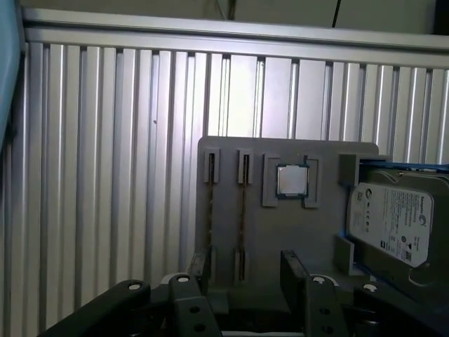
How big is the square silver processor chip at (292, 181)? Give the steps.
Physical size ~ 3.7 cm
Opposite edges: (292, 164), (292, 198)
Apparent size = 198 - 164 = 34 px
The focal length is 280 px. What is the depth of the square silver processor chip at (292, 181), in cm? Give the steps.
Depth = focal length * physical size / apparent size = 280 * 3.7 / 34 = 30.5 cm
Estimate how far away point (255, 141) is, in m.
0.31
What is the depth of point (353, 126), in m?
0.32
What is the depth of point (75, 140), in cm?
31.0
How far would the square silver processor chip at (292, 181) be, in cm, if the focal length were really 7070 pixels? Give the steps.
Depth = focal length * physical size / apparent size = 7070 * 3.7 / 34 = 769.4 cm
